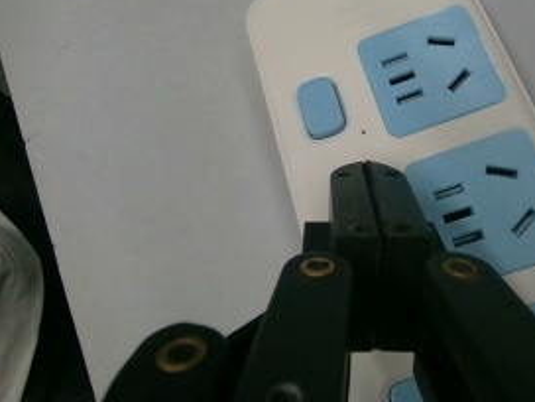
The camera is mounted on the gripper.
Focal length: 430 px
1. Determine the physical width of the blue switch. Answer in meters.
Roughly 0.01 m
2. How far does the camera sit from the blue switch, in meters?
Roughly 0.13 m
